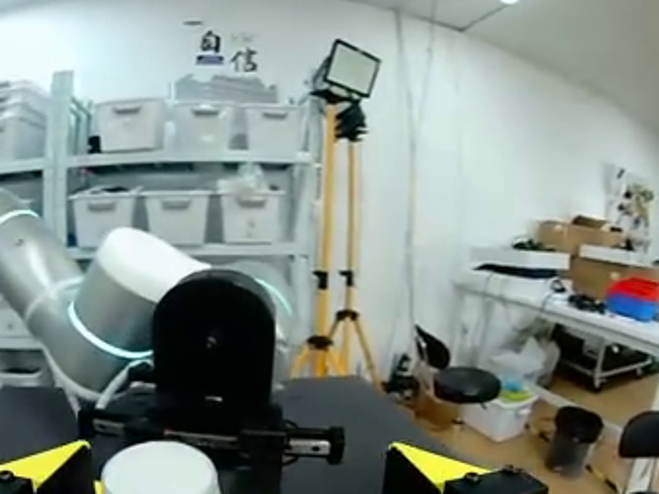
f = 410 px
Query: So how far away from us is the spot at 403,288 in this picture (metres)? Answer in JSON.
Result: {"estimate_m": 2.576}
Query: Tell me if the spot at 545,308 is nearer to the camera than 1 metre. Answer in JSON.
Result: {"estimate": false}
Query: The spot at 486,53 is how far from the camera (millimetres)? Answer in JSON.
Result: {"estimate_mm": 2745}
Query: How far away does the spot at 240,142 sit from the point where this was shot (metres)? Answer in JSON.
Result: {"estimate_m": 1.982}
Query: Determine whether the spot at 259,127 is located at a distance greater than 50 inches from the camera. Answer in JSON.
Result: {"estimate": true}
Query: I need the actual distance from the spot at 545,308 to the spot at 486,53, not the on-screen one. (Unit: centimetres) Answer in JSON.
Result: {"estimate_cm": 201.2}
